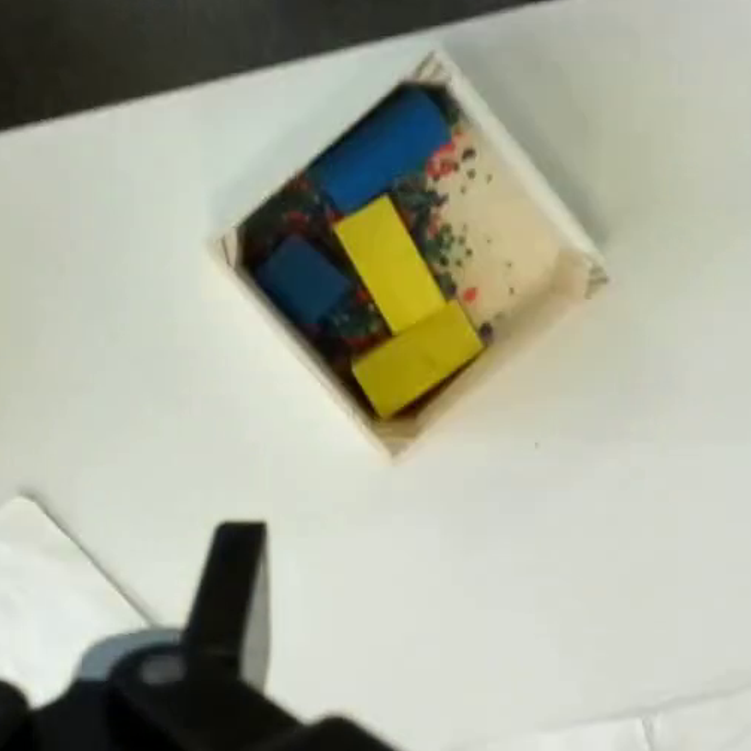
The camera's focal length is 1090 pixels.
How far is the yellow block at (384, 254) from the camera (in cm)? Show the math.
Physical span ≈ 5.7 cm
Edge pixels: (359, 210), (421, 319)
Span in the image = √((421 − 359)² + (319 − 210)²) = 125 px
Distance from the camera = focal length × physical span ÷ span in the image = 1090 × 5.7 ÷ 125 = 49.7 cm
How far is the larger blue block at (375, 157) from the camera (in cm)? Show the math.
Physical span ≈ 6.2 cm
Edge pixels: (327, 195), (439, 108)
Span in the image = √((439 − 327)² + (195 − 108)²) = 142 px
Distance from the camera = focal length × physical span ÷ span in the image = 1090 × 6.2 ÷ 142 = 47.6 cm
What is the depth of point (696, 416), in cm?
54.4
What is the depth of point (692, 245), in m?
0.52
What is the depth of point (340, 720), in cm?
9.8
